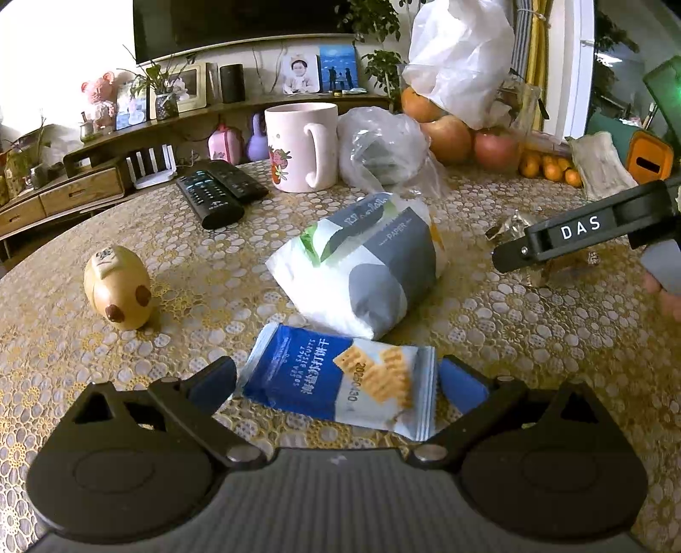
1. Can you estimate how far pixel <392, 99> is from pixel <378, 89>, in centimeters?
24.3 centimeters
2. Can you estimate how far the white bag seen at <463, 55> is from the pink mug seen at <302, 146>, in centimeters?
22.6 centimeters
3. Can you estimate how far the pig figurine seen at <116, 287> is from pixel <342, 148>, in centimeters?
24.4 centimeters
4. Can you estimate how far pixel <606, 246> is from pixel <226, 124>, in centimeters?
164.0 centimeters
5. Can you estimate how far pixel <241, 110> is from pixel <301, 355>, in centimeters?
157.5 centimeters
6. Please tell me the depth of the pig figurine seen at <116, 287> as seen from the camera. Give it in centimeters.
15.7 centimeters
